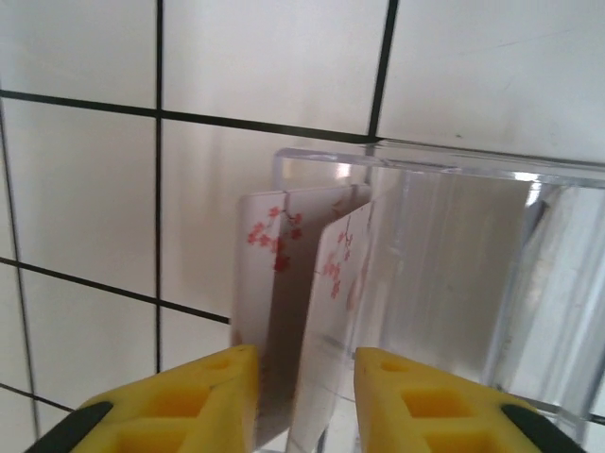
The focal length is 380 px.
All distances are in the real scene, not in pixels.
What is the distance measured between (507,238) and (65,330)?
0.251 meters

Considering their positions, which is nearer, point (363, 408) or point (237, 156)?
point (363, 408)

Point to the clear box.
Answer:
(454, 236)

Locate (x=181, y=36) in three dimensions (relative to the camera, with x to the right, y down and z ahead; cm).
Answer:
(-5.2, -8.5, 16.3)

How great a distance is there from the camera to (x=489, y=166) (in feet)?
0.467

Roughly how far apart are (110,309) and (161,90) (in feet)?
0.420

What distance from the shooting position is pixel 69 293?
8.76 inches

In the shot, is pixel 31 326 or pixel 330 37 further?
pixel 31 326

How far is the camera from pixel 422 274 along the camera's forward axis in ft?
0.524

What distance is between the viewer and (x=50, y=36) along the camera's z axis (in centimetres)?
18.1

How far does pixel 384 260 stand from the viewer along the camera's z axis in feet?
0.534

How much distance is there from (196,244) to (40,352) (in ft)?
0.493

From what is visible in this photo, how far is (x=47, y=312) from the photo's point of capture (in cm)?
23.2

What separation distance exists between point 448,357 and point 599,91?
11.7 cm

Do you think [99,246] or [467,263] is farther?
[99,246]

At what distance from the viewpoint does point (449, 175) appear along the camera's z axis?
14.7 cm

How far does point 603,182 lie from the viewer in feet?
0.436

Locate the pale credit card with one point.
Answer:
(274,283)

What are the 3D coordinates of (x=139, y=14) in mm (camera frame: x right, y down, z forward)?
(-72, -96, 166)
